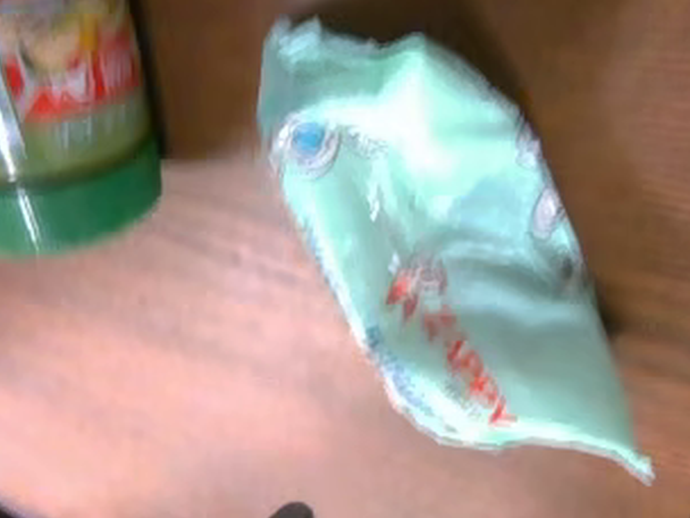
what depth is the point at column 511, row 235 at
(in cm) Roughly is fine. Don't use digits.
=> seventeen centimetres
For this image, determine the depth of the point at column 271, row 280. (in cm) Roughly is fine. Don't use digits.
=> twenty-six centimetres
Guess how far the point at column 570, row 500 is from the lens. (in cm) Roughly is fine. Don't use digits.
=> twenty-two centimetres
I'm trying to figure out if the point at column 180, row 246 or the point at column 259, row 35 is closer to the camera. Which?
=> the point at column 259, row 35
